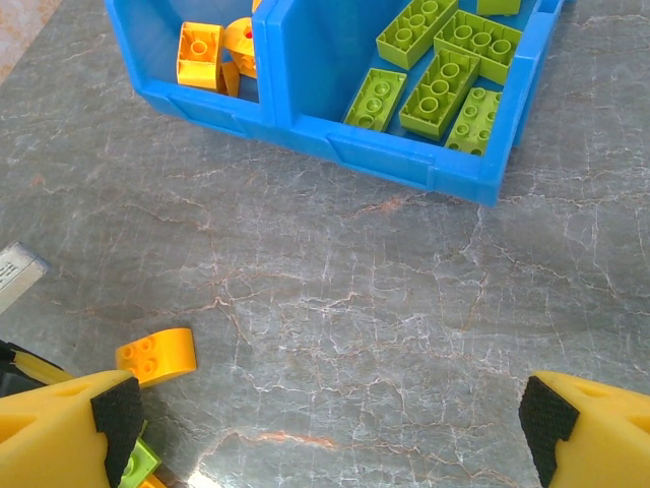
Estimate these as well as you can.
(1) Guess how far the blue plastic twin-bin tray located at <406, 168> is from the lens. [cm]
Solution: Approximately 25.4 centimeters
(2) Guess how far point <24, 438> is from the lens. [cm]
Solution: Approximately 6.1 centimeters
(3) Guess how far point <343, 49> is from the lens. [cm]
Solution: Approximately 29.0 centimeters
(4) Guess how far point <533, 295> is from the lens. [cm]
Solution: Approximately 24.6 centimeters
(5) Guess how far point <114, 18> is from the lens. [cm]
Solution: Approximately 29.7 centimeters
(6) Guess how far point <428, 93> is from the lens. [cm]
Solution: Approximately 29.6 centimeters
